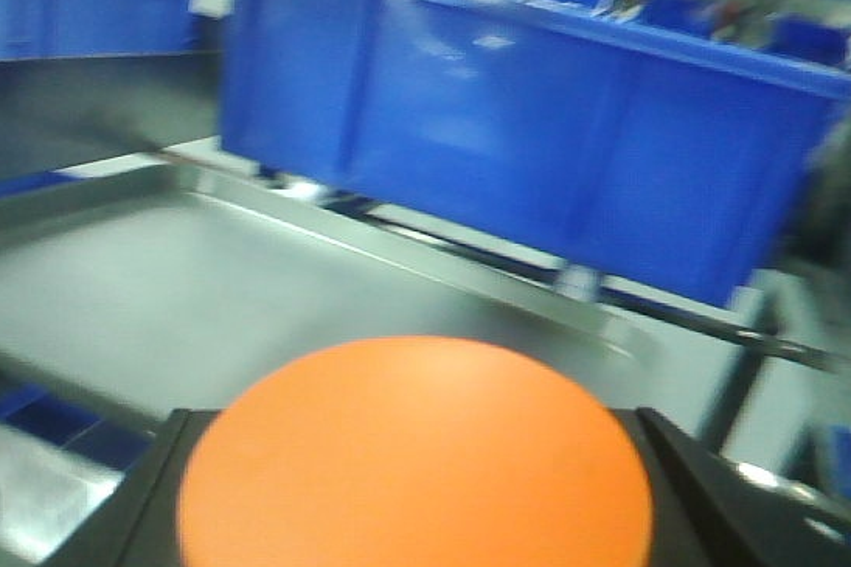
Query: How long is the bin at (541, 129) from one end to the other? Measure in centimeters.
Result: 44.1 centimeters
Query: Which one is deeper in the image, the orange capacitor at (416, 502) or the tray at (152, 300)?
Result: the tray
Query: The bin at (541, 129) — how wide is it in reality? Measure in centimeters.
Result: 16.9 centimeters
Query: Taking depth into account, what's the distance between the orange capacitor at (416, 502) and the tray at (152, 300)? Measure in centimeters.
Result: 32.9 centimeters
